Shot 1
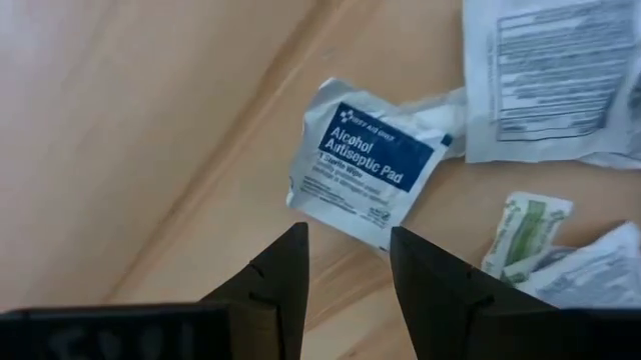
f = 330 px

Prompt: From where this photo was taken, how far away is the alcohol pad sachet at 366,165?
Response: 11.7 cm

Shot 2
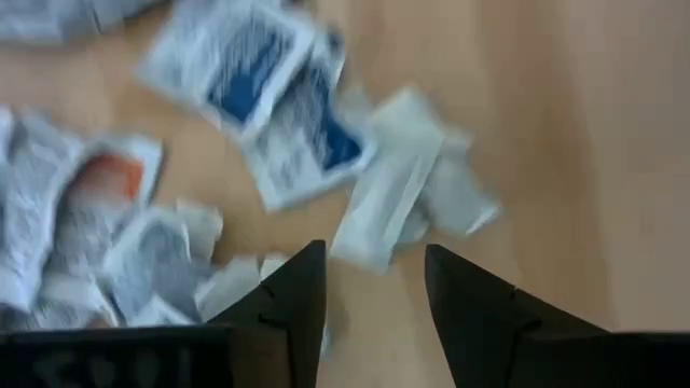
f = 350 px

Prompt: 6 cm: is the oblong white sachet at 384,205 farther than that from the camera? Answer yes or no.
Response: yes

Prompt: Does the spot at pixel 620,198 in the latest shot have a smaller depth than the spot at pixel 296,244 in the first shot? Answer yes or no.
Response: no

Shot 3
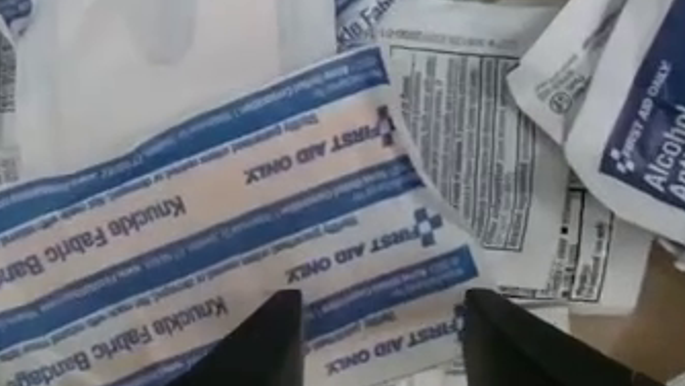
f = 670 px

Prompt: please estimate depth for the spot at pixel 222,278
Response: 10.9 cm

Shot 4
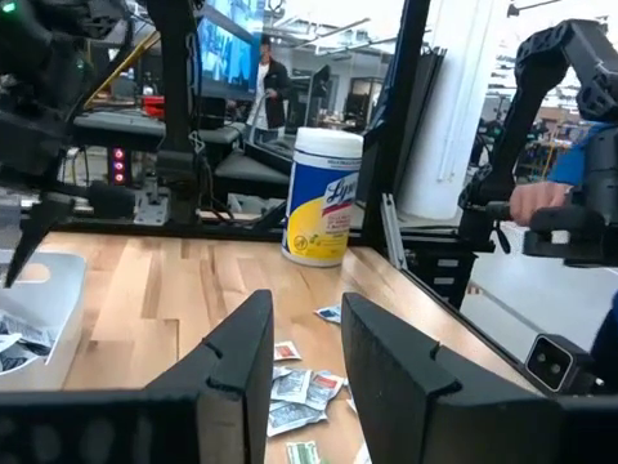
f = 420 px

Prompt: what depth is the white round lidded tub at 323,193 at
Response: 61.6 cm

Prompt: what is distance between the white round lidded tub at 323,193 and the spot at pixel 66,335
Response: 39.7 cm

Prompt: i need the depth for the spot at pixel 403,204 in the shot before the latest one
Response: 10.6 cm

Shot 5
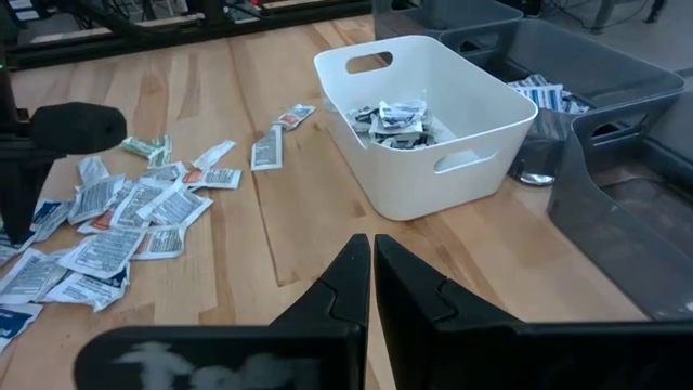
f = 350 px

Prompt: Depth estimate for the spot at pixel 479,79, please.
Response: 32.7 cm

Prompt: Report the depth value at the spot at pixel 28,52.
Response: 60.7 cm

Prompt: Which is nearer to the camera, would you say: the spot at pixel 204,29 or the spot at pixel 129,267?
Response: the spot at pixel 129,267

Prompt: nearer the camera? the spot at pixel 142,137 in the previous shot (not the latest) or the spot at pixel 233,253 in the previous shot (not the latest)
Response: the spot at pixel 233,253 in the previous shot (not the latest)

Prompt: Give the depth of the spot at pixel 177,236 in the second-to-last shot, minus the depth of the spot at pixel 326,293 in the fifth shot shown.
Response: 60.1 cm

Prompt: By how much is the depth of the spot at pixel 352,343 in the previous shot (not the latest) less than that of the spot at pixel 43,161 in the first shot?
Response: 4.0 cm

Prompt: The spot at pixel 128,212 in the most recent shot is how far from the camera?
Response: 31.3 cm

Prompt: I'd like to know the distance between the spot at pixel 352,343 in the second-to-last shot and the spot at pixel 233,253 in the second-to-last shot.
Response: 56.4 cm

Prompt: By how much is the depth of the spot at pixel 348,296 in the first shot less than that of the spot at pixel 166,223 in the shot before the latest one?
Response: 53.4 cm

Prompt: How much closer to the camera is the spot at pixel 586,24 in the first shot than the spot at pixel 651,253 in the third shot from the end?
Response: 3.1 cm

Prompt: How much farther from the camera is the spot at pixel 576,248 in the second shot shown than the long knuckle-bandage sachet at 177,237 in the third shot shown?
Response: 2.3 cm

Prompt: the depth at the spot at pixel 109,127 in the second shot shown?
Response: 12.2 cm

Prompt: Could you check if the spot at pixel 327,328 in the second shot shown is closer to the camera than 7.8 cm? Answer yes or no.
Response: no

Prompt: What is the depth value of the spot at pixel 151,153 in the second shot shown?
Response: 12.3 cm

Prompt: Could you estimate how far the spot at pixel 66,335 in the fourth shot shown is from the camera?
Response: 30.7 cm

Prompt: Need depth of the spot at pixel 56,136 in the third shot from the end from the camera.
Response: 11.6 cm

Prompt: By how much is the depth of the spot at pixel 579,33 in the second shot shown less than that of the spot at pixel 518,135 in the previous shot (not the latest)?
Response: 62.7 cm

